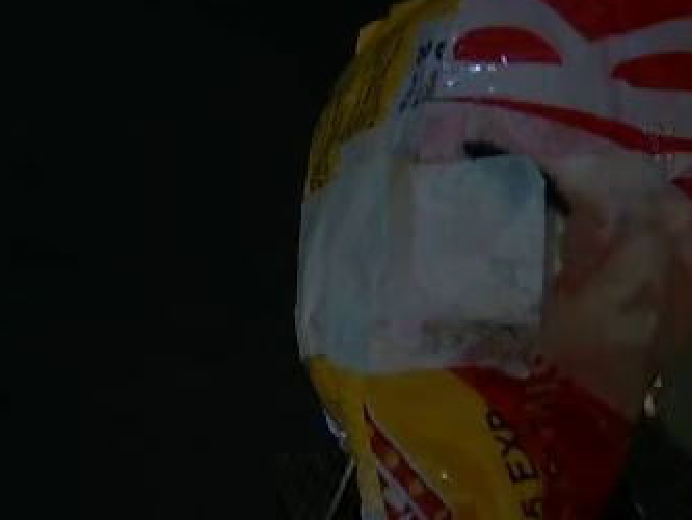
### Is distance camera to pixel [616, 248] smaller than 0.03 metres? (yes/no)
no

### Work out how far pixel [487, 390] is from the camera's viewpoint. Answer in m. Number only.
0.062

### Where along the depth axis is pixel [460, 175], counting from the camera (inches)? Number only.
2.7

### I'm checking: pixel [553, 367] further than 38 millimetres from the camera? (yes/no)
yes

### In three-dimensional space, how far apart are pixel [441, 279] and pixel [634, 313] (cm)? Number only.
1.6

